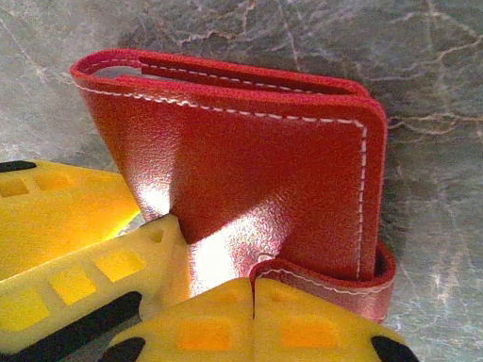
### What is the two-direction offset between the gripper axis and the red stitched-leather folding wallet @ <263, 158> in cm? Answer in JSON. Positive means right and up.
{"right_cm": 0.1, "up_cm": 3.9}

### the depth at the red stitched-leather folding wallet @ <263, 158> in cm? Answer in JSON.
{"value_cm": 7.6}

